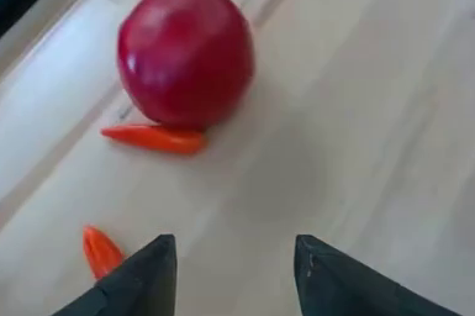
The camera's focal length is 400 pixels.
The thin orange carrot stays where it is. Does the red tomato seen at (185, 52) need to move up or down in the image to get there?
down

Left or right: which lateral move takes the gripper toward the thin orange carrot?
left

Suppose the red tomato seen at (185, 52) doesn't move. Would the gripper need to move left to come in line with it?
yep

